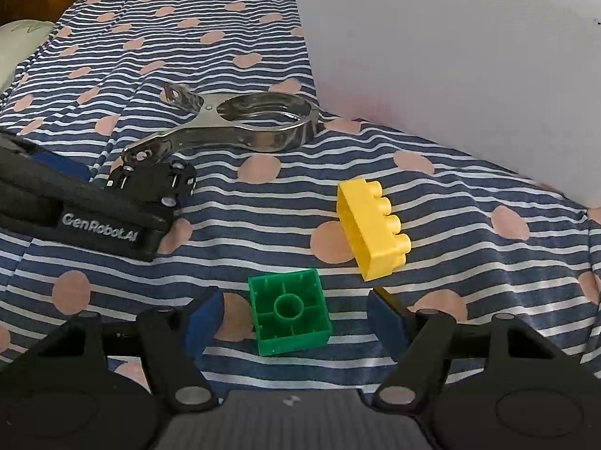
**Question:** In terms of width, is the green toy brick near (287, 303) larger than 1.3 cm?
A. Yes
B. No
**Answer:** A

**Question:** Someone wants to drag the translucent white plastic bin near (502, 47) to the green toy brick near (287, 303). Do they drag it right or left in the picture?
A. left
B. right
**Answer:** A

**Question:** Which vertical direction in the frame gets the green toy brick near (287, 303) over to the translucent white plastic bin near (502, 47)?
A. up
B. down
**Answer:** A

